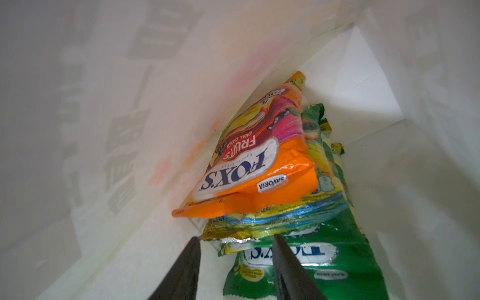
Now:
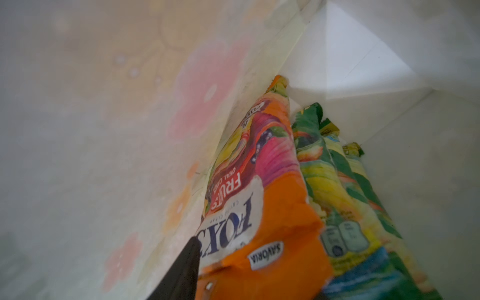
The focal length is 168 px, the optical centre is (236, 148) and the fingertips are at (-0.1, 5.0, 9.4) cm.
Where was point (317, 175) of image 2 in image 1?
[311, 149]
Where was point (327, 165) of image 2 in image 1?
[319, 145]
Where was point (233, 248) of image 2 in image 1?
[245, 179]
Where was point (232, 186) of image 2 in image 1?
[247, 144]
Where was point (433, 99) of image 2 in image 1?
[403, 125]
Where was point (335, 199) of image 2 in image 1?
[320, 164]
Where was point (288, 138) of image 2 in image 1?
[300, 118]
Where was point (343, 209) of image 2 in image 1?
[324, 170]
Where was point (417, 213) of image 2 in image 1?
[368, 197]
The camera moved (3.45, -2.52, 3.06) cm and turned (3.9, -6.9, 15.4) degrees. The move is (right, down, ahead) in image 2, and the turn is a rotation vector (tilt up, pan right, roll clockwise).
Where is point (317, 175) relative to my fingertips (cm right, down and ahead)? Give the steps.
In image 1: (311, 149)
Lens distortion: small
Corrected for the turn = (311, 149) rotated by (-3.9, 6.9, -15.4) degrees = (335, 137)
Parallax in y = 137 - 175 = -38 px
Pixels from centre = 137 - 148 = -11 px
Depth = (focal length × move down - pixels from centre × move ahead) / parallax = (168 × (-2.52) - (-11) × 3.06) / (-38) = (-423.36 - (-33.66)) / (-38) = -389.7 / (-38) = 10.3 cm
Right of the camera = (x - centre x) × depth / focal length = (317 - 236) × 10.3 / 168 = 5.0 cm
Down from the camera = (y - centre y) × depth / focal length = (175 - 148) × 10.3 / 168 = 1.7 cm
Offset = (right, down, depth) - fingertips = (5.0, 1.7, 10.3) - (-0.1, 5.0, 9.4) = (5.1, -3.3, 0.9) cm
Between the fingers? no
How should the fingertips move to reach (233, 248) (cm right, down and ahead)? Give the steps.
In image 1: (245, 179)
Lens distortion: small
Corrected for the turn = (245, 179) rotated by (-3.9, 6.9, -15.4) degrees = (275, 185)
Parallax in y = 185 - 248 = -63 px
Pixels from centre = 185 - 148 = 37 px
Depth = (focal length × move down - pixels from centre × move ahead) / parallax = (168 × (-2.52) - 37 × 3.06) / (-63) = (-423.36 - 113.22) / (-63) = -536.58 / (-63) = 8.5 cm
Right of the camera ≈ -0.1 cm
Down from the camera ≈ 4.7 cm
Offset = (right, down, depth) - fingertips = (-0.1, 4.7, 8.5) - (-0.1, 5.0, 9.4) = (0.0, -0.3, -0.9) cm
Between the fingers? yes
